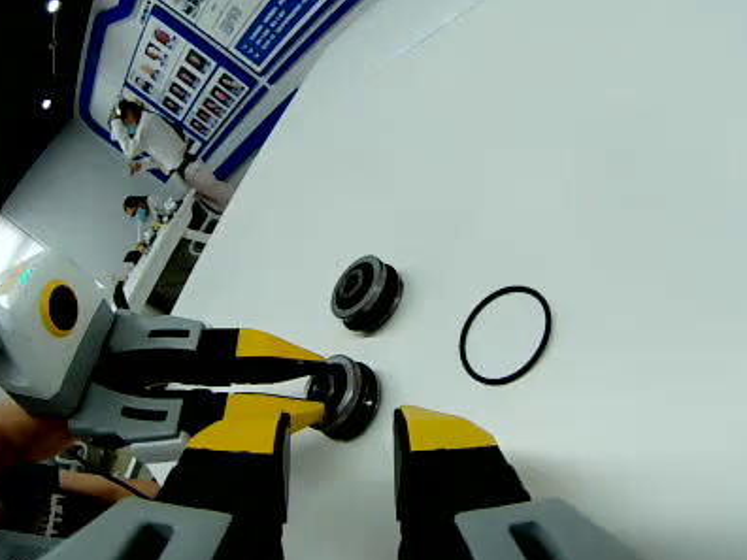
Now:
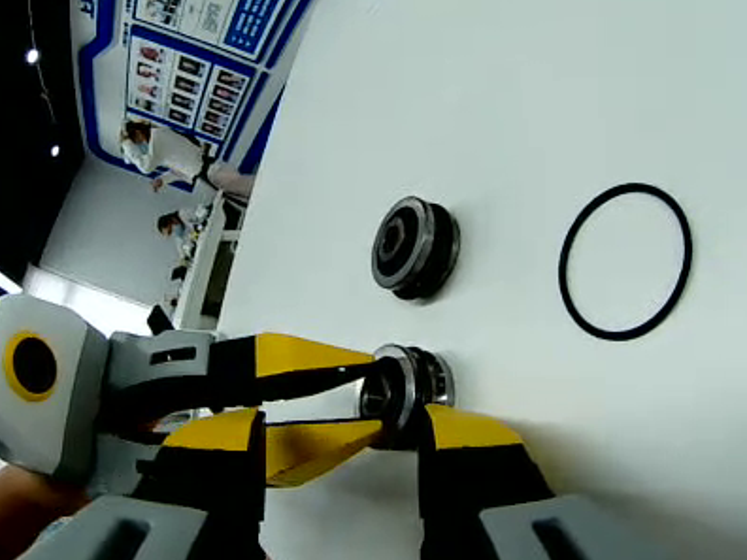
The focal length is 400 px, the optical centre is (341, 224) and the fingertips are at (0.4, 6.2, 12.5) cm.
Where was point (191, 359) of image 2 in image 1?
[184, 338]
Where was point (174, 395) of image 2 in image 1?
[166, 365]
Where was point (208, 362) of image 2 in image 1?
[197, 343]
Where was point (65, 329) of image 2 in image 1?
[88, 288]
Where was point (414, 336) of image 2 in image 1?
[352, 357]
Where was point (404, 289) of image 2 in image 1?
[352, 322]
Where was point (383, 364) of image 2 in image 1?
[333, 368]
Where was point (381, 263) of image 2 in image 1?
[340, 299]
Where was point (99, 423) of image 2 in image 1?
[94, 374]
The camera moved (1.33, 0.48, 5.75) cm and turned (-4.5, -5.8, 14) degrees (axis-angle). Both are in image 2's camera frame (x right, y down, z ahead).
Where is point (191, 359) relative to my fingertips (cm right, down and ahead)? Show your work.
Match in image 1: (184, 338)
Lens distortion: large, but it has little effect on this depth
Without the rotation = (184, 338) rotated by (4.5, 5.8, -14) degrees = (258, 330)
Shift in x = 258 − 191 = 67 px
Pixels from centre = 258 − 341 = -83 px
Depth = (focal length × move right − pixels from centre × move ahead) ÷ shift = (400 × 1.33 − (-83) × 5.75) ÷ 67 = (532 − (-477.25)) ÷ 67 = 1009.25 ÷ 67 = 15.1 cm
Right of the camera ≈ -6.2 cm
Down from the camera ≈ 5.6 cm
From the fingertips = (right, down, depth) − fingertips = (-6.2, 5.6, 15.1) − (0.4, 6.2, 12.5) = (-6.6, -0.6, 2.6) cm
Between the fingers? no
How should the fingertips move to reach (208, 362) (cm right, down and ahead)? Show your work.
Match in image 1: (197, 343)
Lens distortion: large, but it has little effect on this depth
Without the rotation = (197, 343) rotated by (4.5, 5.8, -14) degrees = (271, 332)
Shift in x = 271 − 208 = 63 px
Pixels from centre = 271 − 341 = -70 px
Depth = (focal length × move right − pixels from centre × move ahead) ÷ shift = (400 × 1.33 − (-70) × 5.75) ÷ 63 = (532 − (-402.5)) ÷ 63 = 934.5 ÷ 63 = 14.8 cm
Right of the camera ≈ -5.4 cm
Down from the camera ≈ 5.6 cm
From the fingertips = (right, down, depth) − fingertips = (-5.4, 5.6, 14.8) − (0.4, 6.2, 12.5) = (-5.8, -0.6, 2.3) cm
Between the fingers? no
